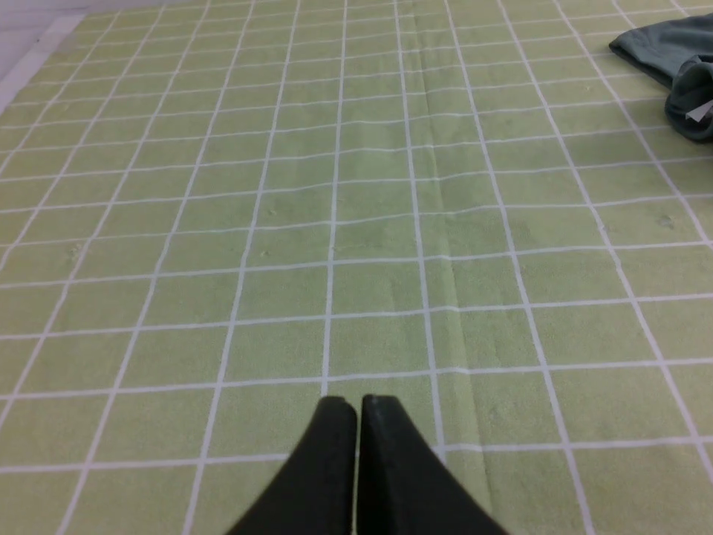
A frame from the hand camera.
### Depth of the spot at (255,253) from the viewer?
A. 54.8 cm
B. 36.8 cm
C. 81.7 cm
B.

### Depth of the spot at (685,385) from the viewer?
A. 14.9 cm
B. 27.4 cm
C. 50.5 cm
B.

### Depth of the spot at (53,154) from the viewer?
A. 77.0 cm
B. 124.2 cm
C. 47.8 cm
C.

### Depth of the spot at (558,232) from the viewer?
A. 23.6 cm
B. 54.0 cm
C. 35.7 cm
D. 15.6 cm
C.

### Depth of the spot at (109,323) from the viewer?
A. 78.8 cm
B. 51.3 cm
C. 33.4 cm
C.

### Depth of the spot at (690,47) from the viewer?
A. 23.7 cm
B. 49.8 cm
B.

